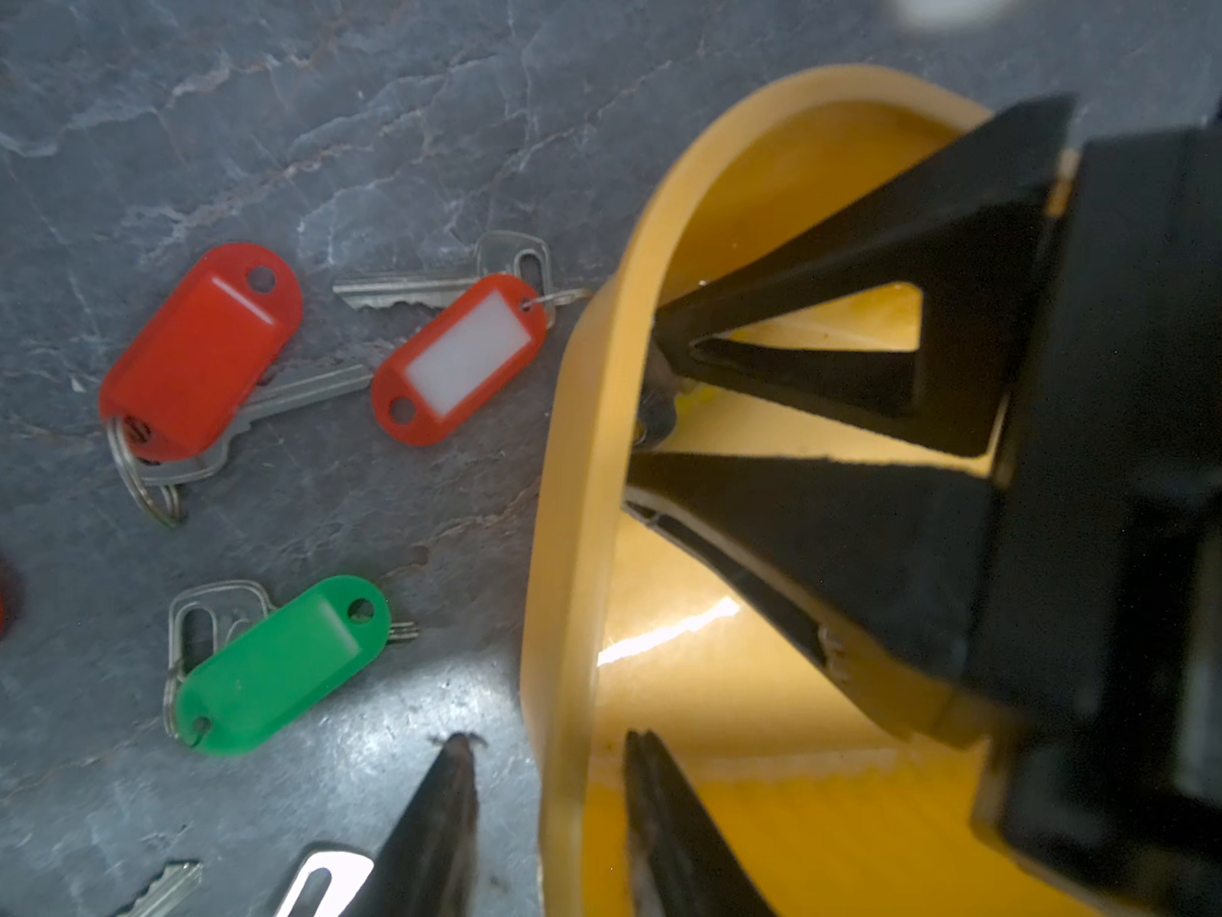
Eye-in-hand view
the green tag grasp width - 0.022 m.
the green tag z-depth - 0.119 m.
